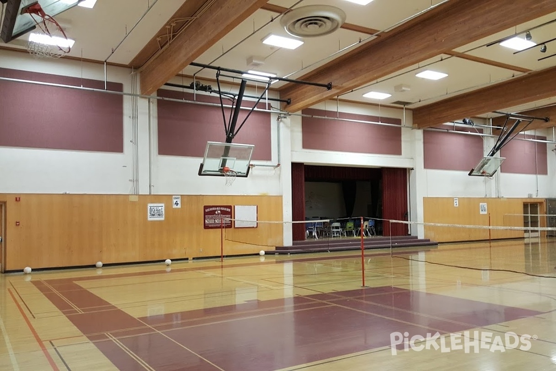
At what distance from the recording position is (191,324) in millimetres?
6762

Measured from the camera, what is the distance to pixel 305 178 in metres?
25.1

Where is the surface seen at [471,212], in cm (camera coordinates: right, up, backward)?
(1053, -147, -2414)

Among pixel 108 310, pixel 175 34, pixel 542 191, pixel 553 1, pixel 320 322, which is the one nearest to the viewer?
pixel 320 322

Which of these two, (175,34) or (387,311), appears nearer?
(387,311)

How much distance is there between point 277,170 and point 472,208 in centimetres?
1203

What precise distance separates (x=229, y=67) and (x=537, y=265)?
11.9m

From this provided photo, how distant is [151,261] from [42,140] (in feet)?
17.5

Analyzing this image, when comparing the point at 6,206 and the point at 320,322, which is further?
the point at 6,206

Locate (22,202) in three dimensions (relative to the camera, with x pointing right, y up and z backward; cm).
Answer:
(-786, -52, -1370)

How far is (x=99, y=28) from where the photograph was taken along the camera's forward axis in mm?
12656

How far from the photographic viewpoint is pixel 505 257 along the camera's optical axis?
15344 mm

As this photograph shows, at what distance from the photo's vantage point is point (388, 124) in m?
21.5

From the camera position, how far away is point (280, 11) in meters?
11.9

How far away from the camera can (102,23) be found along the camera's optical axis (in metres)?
12.4

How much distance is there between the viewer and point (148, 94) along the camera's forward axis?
1552cm

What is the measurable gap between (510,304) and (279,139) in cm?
1241

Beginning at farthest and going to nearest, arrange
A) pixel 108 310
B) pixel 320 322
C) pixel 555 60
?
pixel 555 60, pixel 108 310, pixel 320 322

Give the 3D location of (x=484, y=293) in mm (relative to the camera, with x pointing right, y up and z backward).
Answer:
(4140, -2161, -8914)

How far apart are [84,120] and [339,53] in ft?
28.8

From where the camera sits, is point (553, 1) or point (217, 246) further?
point (217, 246)

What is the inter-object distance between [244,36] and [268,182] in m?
6.77

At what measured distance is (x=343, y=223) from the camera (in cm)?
2725
